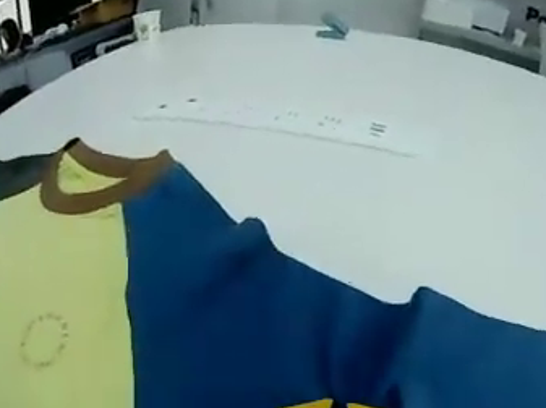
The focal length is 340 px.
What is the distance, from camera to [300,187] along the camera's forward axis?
0.229m

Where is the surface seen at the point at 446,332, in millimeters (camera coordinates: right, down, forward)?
(76, 56, 130)

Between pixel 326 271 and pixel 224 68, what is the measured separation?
39.6 centimetres

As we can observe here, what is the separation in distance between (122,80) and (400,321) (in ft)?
1.748

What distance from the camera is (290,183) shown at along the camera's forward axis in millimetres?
232

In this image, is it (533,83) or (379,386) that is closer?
(379,386)

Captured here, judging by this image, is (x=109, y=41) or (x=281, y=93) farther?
(x=109, y=41)

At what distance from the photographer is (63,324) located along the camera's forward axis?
0.474ft

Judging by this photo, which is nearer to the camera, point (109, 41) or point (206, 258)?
point (206, 258)

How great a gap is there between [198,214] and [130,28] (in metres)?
2.326

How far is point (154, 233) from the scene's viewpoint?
0.189 m

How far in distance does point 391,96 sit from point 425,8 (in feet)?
5.117

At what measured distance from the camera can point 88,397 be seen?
0.372 feet

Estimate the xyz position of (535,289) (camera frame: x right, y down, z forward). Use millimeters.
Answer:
(147, 45, 148)

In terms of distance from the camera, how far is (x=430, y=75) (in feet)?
1.490

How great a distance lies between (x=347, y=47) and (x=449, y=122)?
0.334 meters

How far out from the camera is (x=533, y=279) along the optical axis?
0.154m

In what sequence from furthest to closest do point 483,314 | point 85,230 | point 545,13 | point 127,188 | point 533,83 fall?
1. point 545,13
2. point 533,83
3. point 127,188
4. point 85,230
5. point 483,314

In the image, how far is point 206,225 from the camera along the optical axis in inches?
7.43

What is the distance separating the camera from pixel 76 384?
118mm

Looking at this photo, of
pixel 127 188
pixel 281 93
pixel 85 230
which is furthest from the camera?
pixel 281 93

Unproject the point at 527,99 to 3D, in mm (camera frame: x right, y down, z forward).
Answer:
(390, -184, 419)

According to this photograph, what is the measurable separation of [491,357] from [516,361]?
1.4 centimetres
